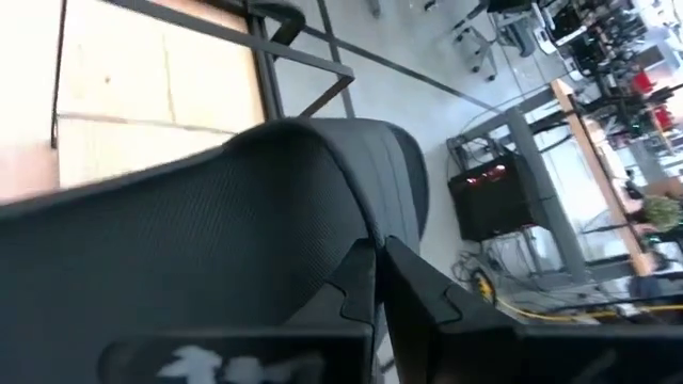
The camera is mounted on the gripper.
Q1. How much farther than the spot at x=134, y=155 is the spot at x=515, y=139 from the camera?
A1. 77.2 inches

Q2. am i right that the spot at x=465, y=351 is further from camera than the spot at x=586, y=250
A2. no

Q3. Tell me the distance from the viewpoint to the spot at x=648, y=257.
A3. 73.6 inches

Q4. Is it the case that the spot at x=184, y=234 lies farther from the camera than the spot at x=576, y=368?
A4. yes

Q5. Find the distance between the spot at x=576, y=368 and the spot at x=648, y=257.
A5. 98.0 inches

